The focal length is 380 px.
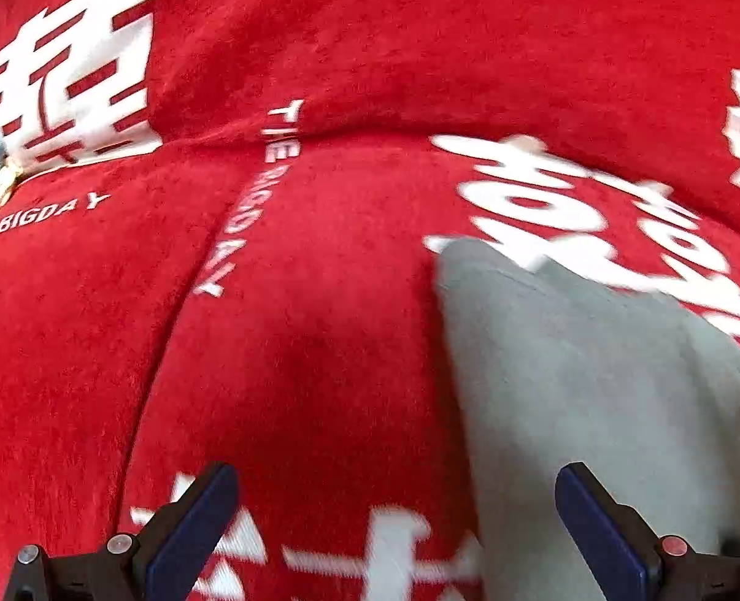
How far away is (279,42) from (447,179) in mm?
219

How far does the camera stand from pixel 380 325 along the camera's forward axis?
21.9 centimetres

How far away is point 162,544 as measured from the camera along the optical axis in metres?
0.061

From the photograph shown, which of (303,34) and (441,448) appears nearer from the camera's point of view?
(441,448)

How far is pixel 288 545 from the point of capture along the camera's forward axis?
14.4 cm

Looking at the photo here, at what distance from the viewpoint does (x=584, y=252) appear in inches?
10.65

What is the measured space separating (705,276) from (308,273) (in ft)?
1.248

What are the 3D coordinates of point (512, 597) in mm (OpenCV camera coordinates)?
(49, 103, 95)

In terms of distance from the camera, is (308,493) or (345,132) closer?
(308,493)

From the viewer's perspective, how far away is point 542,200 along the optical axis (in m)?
0.322

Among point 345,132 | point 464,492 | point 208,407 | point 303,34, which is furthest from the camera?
point 345,132

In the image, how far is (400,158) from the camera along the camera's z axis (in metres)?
0.361

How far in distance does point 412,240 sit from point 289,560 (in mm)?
217

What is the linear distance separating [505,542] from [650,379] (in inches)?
4.60

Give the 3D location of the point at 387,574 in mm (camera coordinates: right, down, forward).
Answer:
(6, 121, 135)

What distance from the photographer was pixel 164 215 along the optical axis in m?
0.318

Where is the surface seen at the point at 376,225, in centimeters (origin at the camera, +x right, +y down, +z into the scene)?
(0.4, -5.7, 28.3)

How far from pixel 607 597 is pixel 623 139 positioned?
397 mm

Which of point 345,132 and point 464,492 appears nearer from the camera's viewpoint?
point 464,492

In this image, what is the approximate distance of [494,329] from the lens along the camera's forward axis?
0.527 feet

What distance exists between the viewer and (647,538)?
0.176 feet

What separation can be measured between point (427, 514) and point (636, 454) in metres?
0.100

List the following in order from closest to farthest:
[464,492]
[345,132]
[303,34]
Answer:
[464,492]
[303,34]
[345,132]
